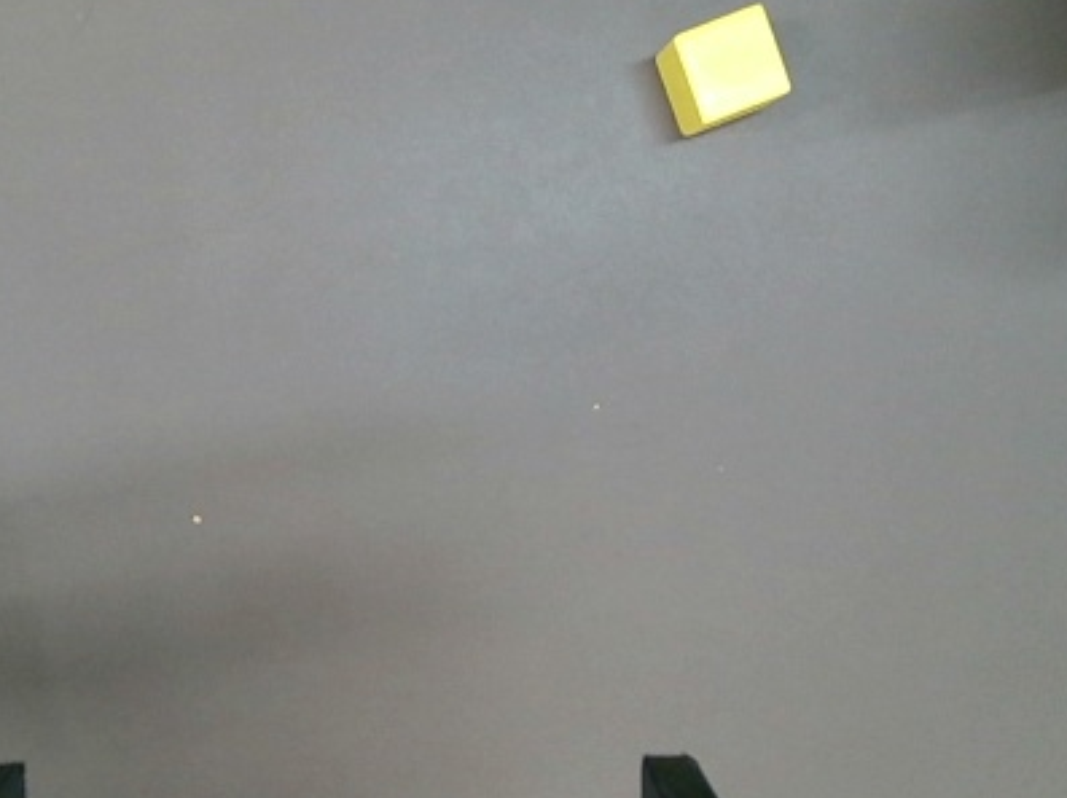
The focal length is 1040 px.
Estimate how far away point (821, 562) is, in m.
0.617
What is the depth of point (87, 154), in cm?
60.2
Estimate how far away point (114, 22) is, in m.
0.593
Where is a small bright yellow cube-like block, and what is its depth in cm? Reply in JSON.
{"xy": [724, 71], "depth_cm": 54.4}
